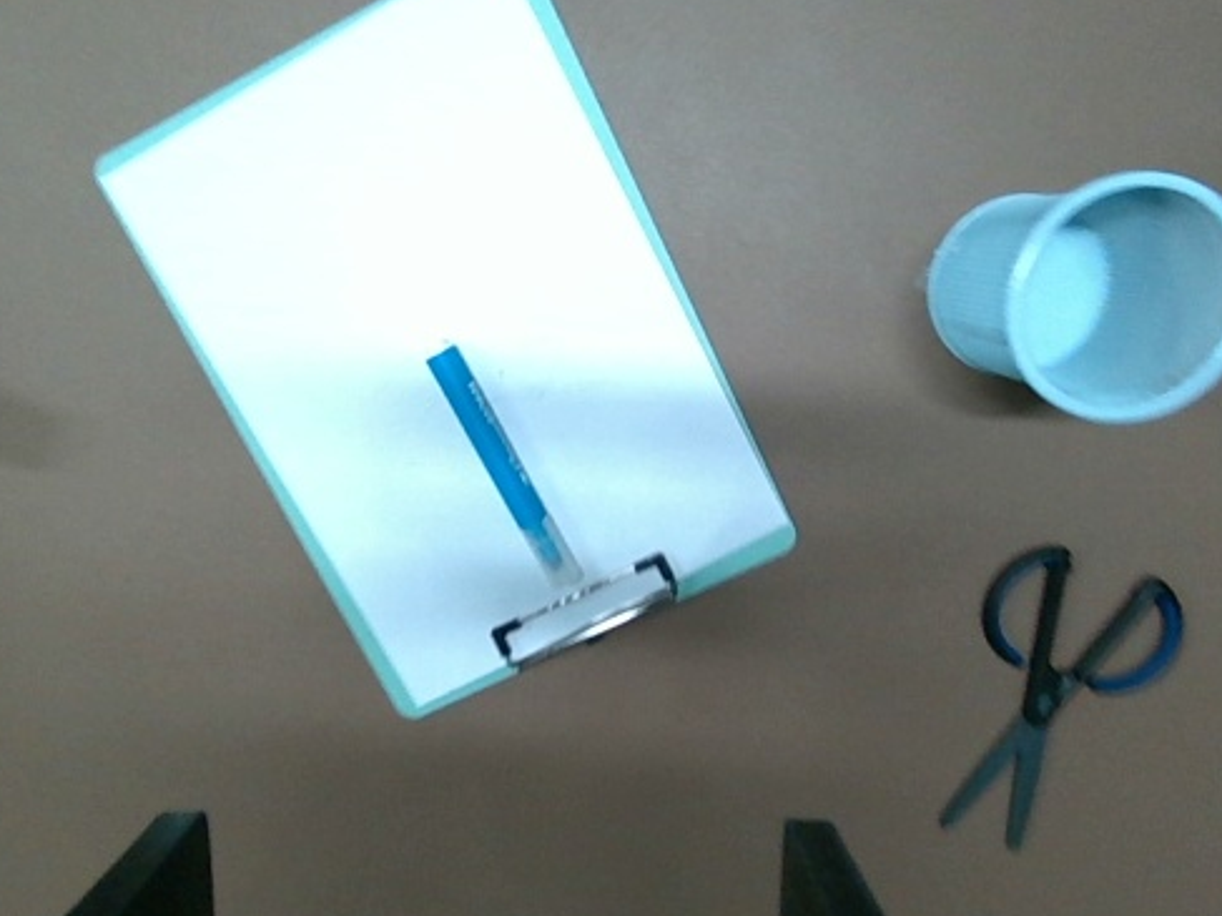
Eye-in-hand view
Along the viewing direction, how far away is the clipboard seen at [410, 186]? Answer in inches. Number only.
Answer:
18
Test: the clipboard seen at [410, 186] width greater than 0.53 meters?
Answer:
no
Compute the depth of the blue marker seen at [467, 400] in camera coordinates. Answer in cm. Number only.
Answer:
45
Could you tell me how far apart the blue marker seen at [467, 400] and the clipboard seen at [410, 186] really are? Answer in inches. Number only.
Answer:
4
